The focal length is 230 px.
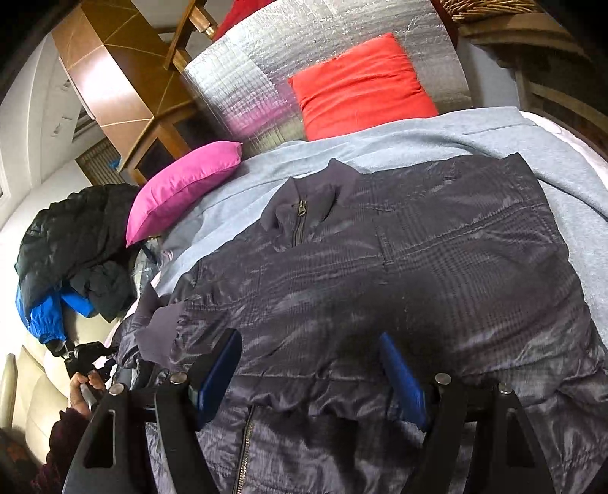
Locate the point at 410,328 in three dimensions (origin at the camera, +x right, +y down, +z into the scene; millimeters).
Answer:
(65, 38, 133)

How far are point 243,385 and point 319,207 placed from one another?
8.81 inches

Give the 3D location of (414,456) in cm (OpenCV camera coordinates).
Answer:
(5.4, 9.6, 8.1)

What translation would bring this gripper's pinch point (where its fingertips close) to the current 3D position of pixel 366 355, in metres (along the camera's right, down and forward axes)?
(0.036, 0.019, 0.009)

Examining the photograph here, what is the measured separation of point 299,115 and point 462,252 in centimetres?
87.7

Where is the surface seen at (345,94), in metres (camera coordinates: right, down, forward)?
(0.111, -0.504, 0.537)

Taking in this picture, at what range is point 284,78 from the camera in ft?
2.140

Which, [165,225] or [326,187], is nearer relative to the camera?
[326,187]

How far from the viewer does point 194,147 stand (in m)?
0.807

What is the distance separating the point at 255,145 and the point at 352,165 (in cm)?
73.7

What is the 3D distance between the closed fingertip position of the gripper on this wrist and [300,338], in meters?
0.051

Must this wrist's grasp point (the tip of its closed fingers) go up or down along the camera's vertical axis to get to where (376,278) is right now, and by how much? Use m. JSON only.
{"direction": "up", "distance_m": 0.028}

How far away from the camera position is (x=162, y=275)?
1.978 feet

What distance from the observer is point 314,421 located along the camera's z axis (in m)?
0.122

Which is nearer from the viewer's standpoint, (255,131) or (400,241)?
(400,241)

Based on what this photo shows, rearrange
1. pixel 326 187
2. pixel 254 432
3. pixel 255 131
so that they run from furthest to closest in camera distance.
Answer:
pixel 255 131 → pixel 326 187 → pixel 254 432

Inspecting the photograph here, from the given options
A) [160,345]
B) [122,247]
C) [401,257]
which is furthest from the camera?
[122,247]

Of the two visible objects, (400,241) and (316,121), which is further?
(316,121)

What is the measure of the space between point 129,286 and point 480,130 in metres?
0.956

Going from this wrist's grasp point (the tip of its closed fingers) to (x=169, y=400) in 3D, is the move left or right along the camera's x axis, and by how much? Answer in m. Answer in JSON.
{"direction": "left", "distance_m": 0.048}

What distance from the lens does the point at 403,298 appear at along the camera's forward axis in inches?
6.00

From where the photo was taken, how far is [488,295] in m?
0.114

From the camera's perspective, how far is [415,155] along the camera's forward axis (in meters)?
0.288

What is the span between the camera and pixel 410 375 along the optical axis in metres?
0.077

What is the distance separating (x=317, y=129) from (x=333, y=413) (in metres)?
0.688

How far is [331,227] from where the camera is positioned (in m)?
0.253

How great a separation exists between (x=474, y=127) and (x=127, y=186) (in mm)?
1072
